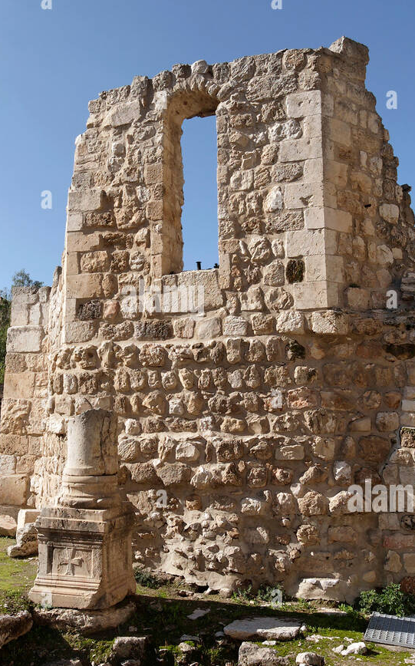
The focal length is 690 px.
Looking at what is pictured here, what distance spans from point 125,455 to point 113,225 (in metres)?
2.65

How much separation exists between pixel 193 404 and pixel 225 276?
139 cm

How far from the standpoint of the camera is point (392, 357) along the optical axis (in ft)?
23.0

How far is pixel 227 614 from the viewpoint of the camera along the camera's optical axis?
595 centimetres

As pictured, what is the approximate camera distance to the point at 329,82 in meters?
7.34

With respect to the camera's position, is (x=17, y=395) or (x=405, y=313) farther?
(x=17, y=395)

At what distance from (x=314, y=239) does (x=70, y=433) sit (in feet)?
10.1

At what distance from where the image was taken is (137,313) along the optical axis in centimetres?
768

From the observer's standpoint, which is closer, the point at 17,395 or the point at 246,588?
the point at 246,588

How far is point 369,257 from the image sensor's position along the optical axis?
24.1 feet

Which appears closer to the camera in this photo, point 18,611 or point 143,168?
point 18,611

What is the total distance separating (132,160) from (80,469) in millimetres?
3752

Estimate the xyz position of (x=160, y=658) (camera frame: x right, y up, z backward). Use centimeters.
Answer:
(-37, -254, -537)

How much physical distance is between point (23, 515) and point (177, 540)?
2569 millimetres

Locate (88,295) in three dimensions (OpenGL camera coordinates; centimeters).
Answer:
(-139, 44, -799)

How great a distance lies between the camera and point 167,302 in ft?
24.8

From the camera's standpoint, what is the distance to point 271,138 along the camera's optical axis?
7365 millimetres

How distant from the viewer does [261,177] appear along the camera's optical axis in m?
7.36

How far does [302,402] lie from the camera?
6846mm

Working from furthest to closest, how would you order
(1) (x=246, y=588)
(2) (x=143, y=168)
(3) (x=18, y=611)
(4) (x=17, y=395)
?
(4) (x=17, y=395), (2) (x=143, y=168), (1) (x=246, y=588), (3) (x=18, y=611)

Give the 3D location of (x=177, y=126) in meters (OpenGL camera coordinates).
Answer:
(-0.36, 2.42, -8.12)

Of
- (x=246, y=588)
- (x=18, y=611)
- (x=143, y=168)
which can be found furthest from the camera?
(x=143, y=168)

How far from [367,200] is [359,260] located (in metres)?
0.68
